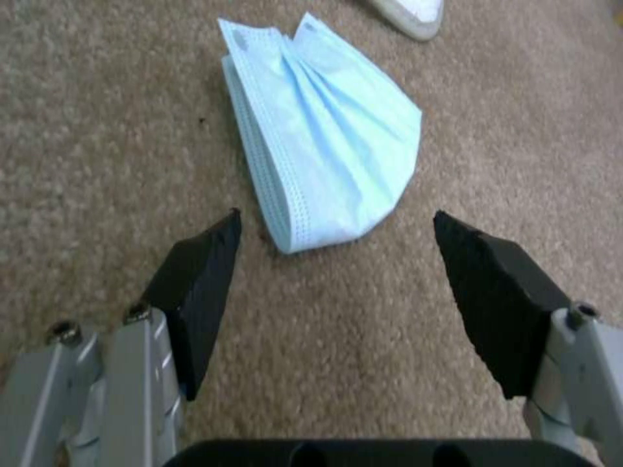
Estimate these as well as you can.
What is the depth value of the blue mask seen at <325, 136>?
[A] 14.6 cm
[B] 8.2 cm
[A] 14.6 cm
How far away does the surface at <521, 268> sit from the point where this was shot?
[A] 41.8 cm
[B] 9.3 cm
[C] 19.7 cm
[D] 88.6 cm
[B] 9.3 cm
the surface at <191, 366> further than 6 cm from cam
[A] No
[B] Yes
[B] Yes
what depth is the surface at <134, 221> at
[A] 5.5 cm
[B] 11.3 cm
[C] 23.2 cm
[B] 11.3 cm
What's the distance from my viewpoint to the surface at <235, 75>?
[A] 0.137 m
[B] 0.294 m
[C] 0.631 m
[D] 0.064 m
[A] 0.137 m
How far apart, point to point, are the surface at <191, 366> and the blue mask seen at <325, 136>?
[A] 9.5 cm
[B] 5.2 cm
[A] 9.5 cm
